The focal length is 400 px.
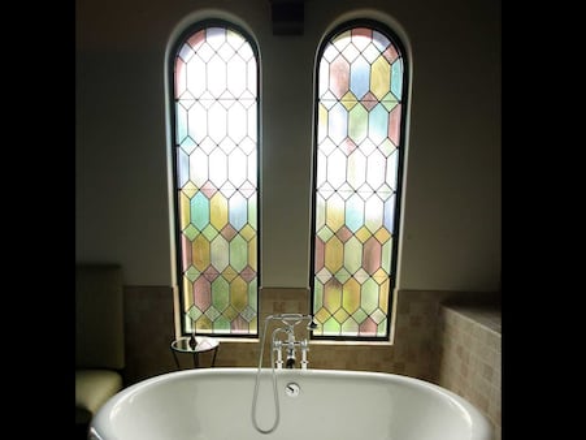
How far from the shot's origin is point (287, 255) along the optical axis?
2.12 meters

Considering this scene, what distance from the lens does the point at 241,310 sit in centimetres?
224

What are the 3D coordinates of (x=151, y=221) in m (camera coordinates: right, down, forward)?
(-0.75, 0.01, 2.12)

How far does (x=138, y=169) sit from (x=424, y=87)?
1528mm

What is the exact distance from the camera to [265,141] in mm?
2055

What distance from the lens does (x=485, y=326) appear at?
67.5 inches

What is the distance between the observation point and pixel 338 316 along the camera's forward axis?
7.32ft

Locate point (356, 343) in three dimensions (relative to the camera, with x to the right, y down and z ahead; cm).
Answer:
(34, 67, 218)

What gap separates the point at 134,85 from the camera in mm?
2057

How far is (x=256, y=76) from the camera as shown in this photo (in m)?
2.12

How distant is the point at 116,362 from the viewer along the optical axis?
6.71 ft

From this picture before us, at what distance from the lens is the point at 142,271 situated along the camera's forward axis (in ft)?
7.05

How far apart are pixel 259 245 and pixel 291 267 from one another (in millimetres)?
211

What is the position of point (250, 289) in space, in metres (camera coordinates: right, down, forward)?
(-0.24, 0.39, 2.22)

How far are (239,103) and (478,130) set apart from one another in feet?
4.08

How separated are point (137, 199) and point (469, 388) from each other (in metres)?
1.85

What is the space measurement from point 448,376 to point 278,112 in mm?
1557

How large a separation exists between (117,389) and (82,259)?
0.69 meters
